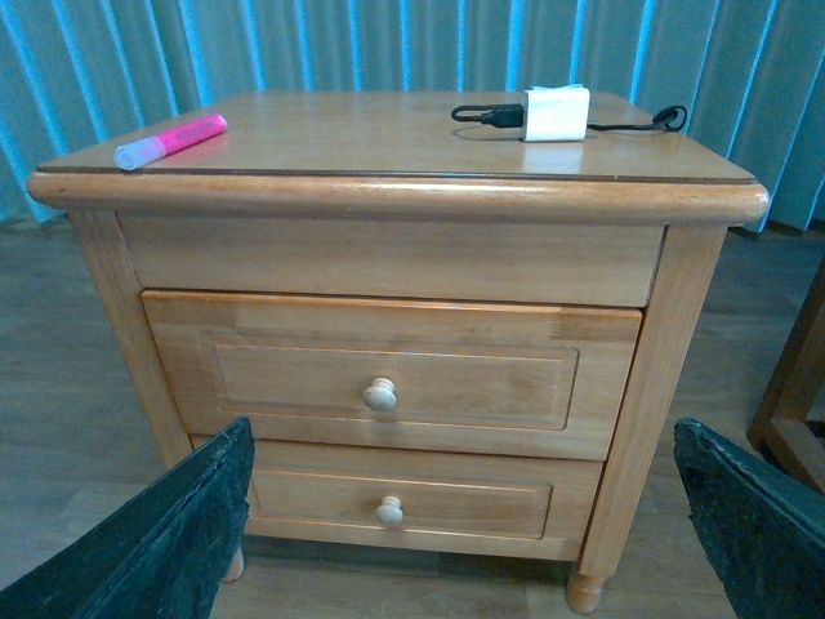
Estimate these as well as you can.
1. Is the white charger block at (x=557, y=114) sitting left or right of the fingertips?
Right.
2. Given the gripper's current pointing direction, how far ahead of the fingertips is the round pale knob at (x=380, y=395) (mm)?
233 millimeters.
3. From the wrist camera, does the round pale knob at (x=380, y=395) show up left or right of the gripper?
Left.
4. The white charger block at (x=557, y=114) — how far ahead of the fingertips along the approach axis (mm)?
325 millimeters.
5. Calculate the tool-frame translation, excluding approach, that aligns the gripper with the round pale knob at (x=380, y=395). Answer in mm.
Left 34 millimeters, down 178 millimeters.
